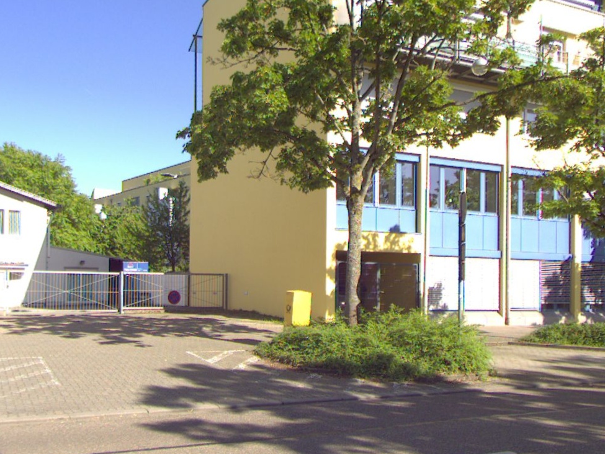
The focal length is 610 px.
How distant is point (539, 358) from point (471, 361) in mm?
3181

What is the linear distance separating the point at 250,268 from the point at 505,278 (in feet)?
33.1

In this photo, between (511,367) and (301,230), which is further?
(301,230)

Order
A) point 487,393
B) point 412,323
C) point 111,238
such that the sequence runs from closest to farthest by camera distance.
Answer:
point 487,393
point 412,323
point 111,238

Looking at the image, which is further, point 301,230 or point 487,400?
point 301,230

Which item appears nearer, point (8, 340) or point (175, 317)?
point (8, 340)

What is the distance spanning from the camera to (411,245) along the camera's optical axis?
74.0 feet

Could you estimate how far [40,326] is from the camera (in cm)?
1623

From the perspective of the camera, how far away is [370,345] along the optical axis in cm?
1141

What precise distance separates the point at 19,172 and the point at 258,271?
30.7m

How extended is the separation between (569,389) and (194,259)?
77.7 feet

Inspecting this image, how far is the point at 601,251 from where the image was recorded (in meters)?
27.9

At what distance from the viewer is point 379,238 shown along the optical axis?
860 inches

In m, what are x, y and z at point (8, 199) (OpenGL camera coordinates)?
(-17.98, 1.66, -35.95)

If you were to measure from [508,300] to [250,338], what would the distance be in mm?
13507

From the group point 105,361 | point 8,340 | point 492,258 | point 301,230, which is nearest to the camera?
point 105,361

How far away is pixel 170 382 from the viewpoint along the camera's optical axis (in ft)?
31.0

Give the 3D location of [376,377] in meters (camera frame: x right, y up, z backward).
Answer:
(1.28, -2.53, -10.68)

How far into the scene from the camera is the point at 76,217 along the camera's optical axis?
48907mm

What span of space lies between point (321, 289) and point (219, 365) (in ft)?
31.7

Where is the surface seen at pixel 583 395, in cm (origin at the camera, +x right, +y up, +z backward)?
(435, -253, -984)

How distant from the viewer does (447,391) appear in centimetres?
991

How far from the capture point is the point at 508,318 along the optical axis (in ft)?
81.0
